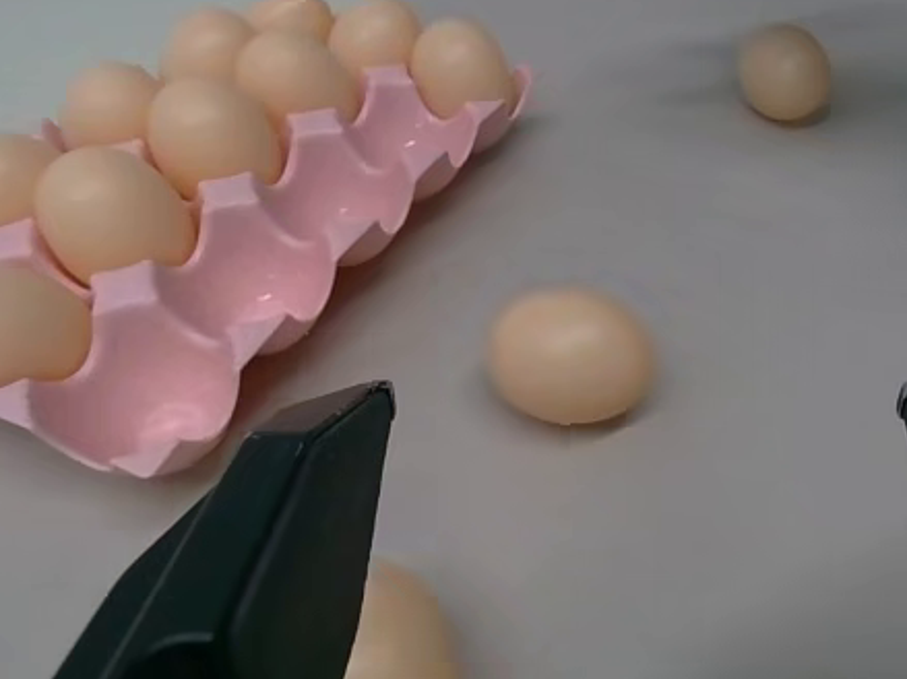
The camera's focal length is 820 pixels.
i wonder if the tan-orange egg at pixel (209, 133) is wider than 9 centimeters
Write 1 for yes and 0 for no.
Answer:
0
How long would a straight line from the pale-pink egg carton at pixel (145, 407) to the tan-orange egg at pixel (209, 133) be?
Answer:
Around 9.4 centimeters
